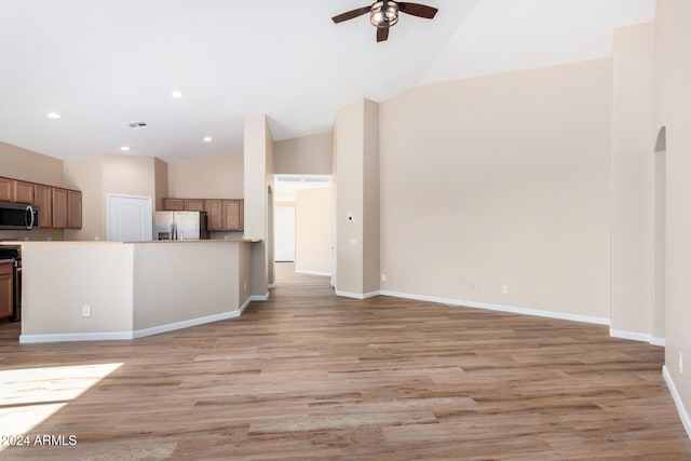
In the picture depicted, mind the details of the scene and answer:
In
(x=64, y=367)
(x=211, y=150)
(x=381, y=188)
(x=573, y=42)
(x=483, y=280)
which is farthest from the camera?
(x=211, y=150)

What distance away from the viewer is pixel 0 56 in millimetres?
3248

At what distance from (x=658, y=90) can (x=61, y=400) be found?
5793 millimetres

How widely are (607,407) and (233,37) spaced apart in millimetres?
4656

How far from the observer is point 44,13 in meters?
2.78

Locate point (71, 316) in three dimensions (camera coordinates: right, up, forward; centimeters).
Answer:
(-302, -95, 357)

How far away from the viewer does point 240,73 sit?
4.21 m

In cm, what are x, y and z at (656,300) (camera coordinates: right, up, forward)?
(336, -76, 349)

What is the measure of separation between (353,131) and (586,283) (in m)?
4.29

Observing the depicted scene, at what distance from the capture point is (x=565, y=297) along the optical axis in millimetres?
4469

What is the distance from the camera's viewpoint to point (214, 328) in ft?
13.2

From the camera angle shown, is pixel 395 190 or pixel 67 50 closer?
pixel 67 50

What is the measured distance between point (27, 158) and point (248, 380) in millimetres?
6504

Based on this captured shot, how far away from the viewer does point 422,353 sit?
10.5 ft

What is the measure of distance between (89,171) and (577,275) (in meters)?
9.08

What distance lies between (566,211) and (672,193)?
2.03 metres

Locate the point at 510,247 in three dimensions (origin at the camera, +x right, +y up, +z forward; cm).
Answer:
(248, -26, 489)

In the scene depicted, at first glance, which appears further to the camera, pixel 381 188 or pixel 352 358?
pixel 381 188

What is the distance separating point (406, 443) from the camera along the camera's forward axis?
1853mm

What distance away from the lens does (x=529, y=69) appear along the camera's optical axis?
4.70 m

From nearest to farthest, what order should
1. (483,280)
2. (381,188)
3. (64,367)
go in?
(64,367) < (483,280) < (381,188)

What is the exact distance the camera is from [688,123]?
2164 millimetres

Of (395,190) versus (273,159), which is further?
(273,159)
